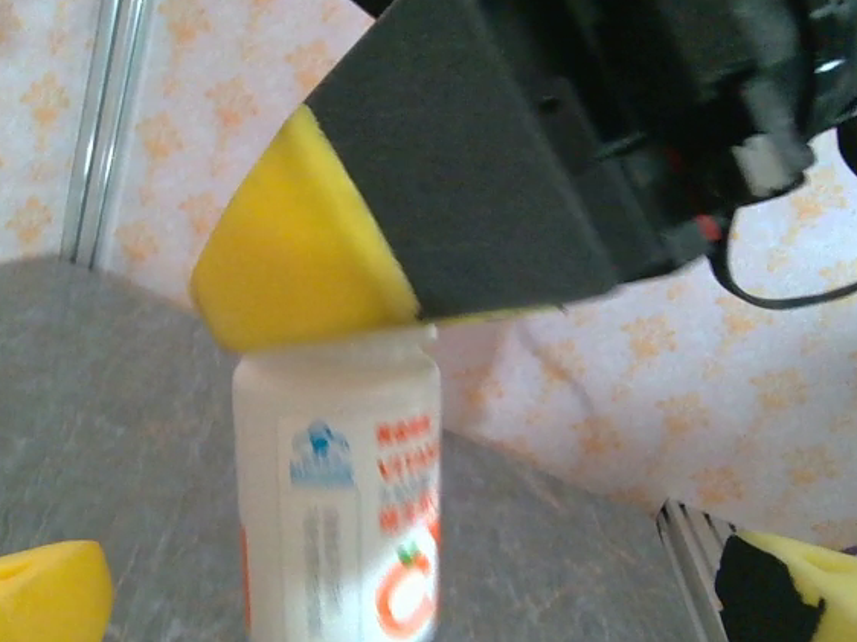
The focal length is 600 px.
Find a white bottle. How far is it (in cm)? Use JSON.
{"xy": [336, 420], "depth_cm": 10.9}
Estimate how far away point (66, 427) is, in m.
0.414
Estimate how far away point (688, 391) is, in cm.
63.1
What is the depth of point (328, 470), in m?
0.111
